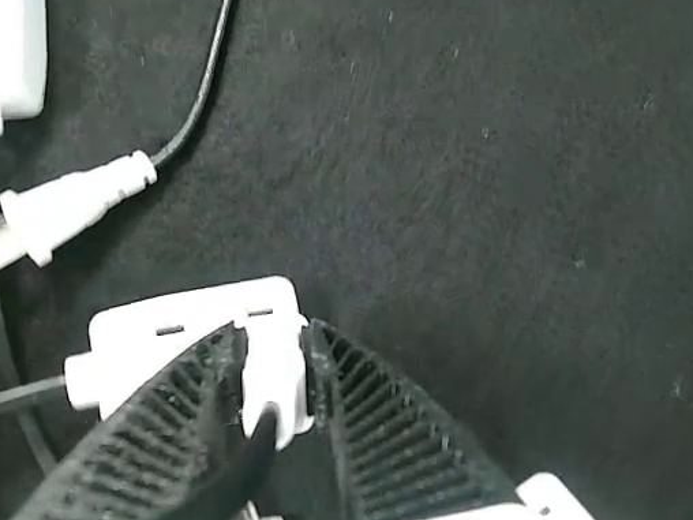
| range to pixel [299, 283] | 17 cm |
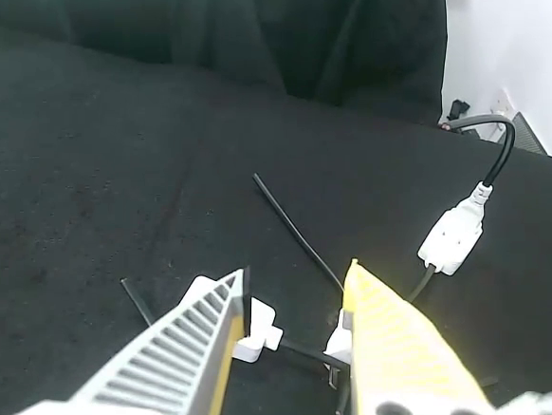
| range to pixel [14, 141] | 31 cm |
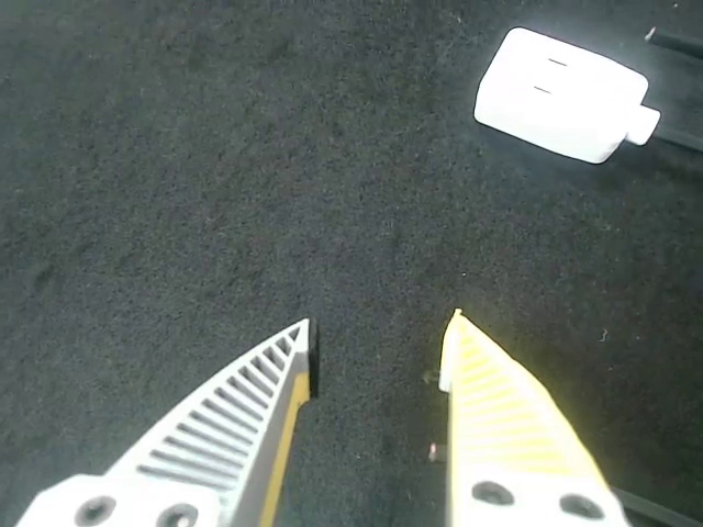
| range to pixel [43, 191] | 20 cm |
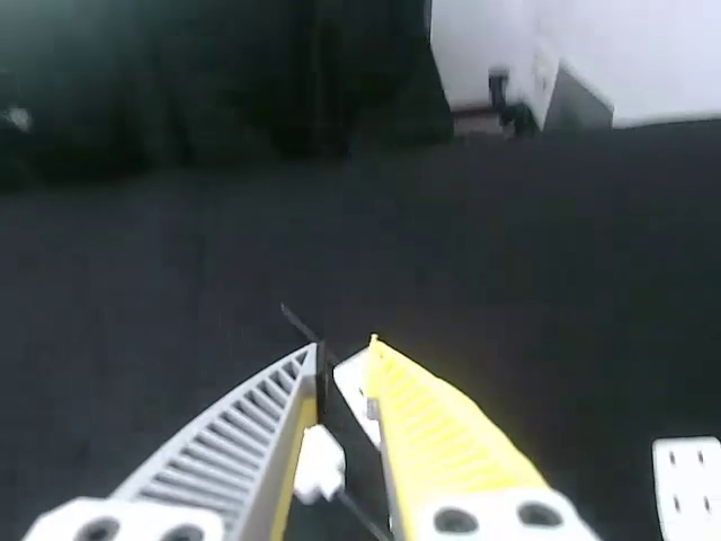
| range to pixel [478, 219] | 36 cm |
